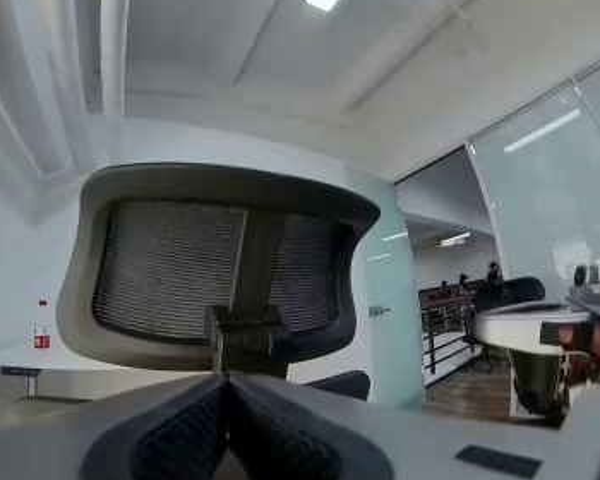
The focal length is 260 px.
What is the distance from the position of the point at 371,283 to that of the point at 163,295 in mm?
2256

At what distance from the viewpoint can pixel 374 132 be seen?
316.8 cm

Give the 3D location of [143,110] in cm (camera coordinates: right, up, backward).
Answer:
(-119.2, 107.9, -169.3)

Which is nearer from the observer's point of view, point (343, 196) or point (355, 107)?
point (343, 196)

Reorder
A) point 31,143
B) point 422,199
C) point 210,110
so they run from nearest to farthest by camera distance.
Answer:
point 31,143
point 210,110
point 422,199

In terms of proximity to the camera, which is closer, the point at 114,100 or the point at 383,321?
the point at 114,100

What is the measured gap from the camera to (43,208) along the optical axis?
1.026 m

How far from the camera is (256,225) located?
0.185 meters

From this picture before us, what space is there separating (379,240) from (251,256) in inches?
96.88

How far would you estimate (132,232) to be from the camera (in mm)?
176

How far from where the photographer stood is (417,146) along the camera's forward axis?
9.145 ft

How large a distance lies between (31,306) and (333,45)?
3.230 m

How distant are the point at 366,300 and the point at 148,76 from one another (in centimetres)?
270.1

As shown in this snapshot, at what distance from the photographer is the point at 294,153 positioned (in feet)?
7.396

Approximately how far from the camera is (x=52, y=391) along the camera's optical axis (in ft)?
2.383

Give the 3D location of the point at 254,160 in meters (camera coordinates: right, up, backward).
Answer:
(-0.338, 0.635, -1.988)

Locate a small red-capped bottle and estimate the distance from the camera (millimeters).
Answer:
[42,331], 608 millimeters

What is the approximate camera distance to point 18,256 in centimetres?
82.1
